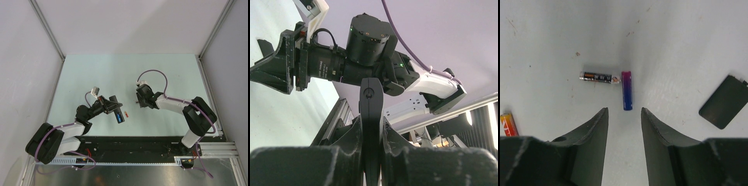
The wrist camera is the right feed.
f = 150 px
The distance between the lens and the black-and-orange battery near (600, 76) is 15.7 centimeters.
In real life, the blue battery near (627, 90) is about 4.3 centimeters long.
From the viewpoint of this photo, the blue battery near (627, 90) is 16.2 centimeters away.
